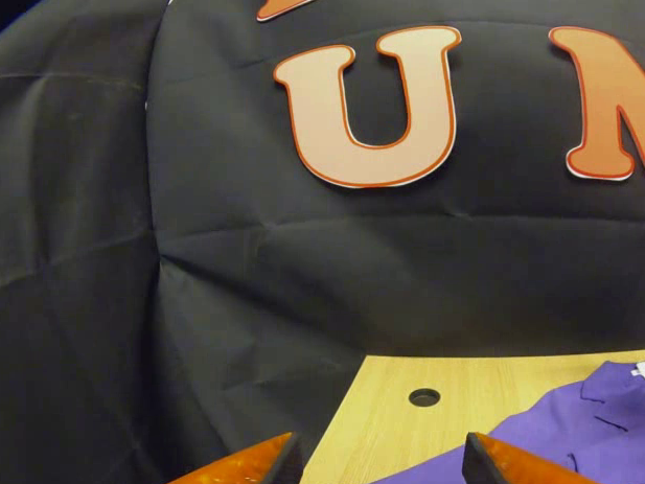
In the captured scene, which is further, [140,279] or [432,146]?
[140,279]

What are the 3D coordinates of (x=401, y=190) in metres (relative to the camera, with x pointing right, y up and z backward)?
(0.127, 0.099, -0.537)

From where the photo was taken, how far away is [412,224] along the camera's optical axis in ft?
1.805

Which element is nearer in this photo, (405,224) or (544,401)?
(544,401)

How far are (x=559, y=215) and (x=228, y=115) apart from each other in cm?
62.7

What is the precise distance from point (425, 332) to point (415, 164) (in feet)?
1.212

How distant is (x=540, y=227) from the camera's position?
46.0 cm

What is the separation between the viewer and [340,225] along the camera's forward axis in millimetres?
599

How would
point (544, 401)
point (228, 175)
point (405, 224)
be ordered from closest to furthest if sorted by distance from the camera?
point (544, 401) → point (405, 224) → point (228, 175)

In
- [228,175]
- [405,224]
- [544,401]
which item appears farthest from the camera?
[228,175]

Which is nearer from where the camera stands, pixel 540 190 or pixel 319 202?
pixel 540 190

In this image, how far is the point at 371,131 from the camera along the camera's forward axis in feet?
1.714

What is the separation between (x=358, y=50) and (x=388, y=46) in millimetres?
53

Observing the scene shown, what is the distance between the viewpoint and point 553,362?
49.1 cm

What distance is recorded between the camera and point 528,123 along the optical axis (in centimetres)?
41.2

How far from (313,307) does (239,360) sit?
22.8 cm

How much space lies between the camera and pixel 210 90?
596mm

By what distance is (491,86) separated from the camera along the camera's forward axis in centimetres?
41.5

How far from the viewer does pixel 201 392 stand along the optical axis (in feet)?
2.181

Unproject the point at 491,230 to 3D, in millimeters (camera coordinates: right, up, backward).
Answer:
(273, 30, -498)

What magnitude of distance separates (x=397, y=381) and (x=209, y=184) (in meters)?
0.559

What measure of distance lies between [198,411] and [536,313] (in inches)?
30.56

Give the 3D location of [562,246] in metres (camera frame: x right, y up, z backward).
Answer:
(0.394, 0.010, -0.452)
